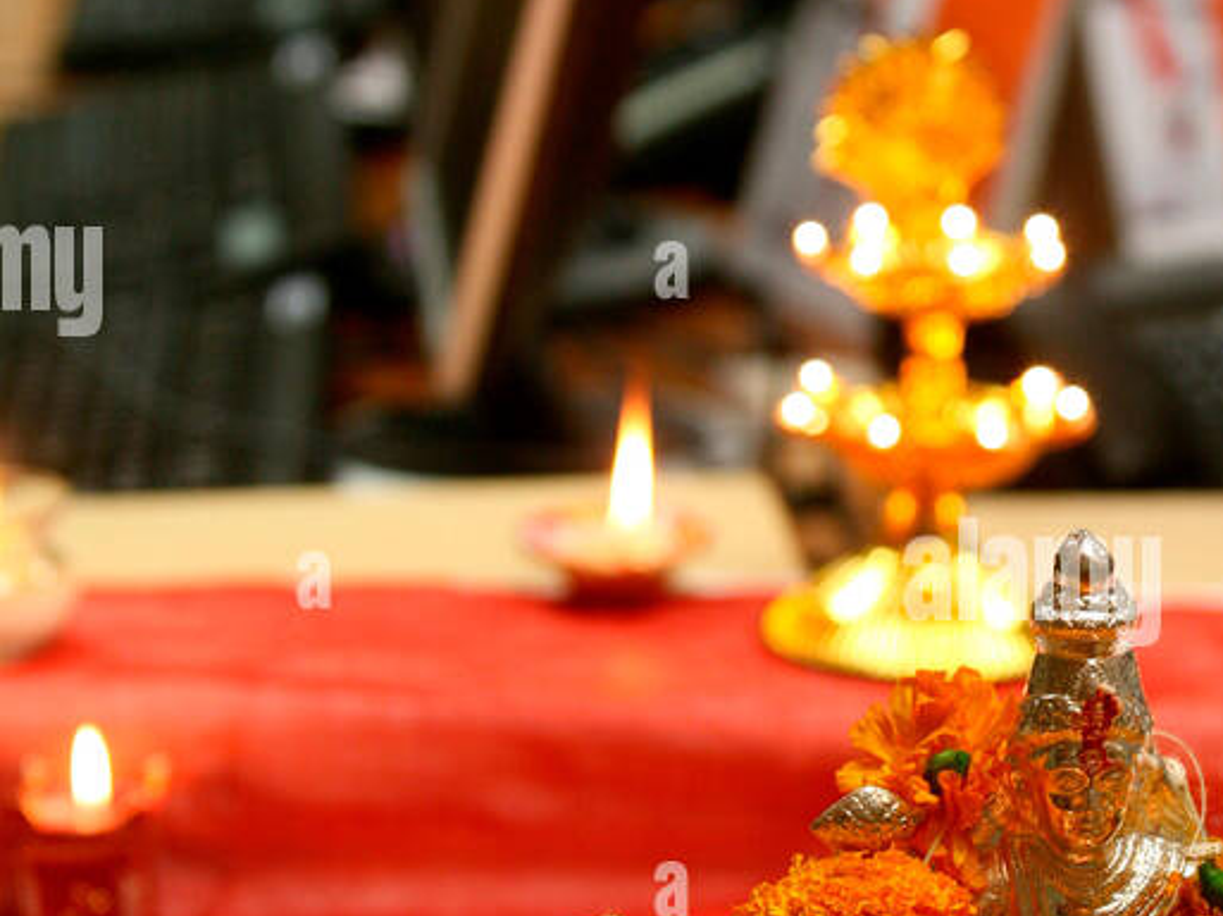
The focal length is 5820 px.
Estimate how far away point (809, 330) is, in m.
2.478
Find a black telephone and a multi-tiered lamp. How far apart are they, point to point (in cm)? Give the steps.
Black telephone: pixel (1212, 380), depth: about 221.9 cm
Multi-tiered lamp: pixel (928, 394), depth: about 187.4 cm
Difference in the image plane: about 10.4 cm
Depth difference = 221.9 - 187.4 = 34.5 cm
Total distance = sqrt(difference in the image plane^2 + depth difference^2) = sqrt(10.4^2 + 34.5^2) = 36.0 cm
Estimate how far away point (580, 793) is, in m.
1.868
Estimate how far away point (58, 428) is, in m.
2.234
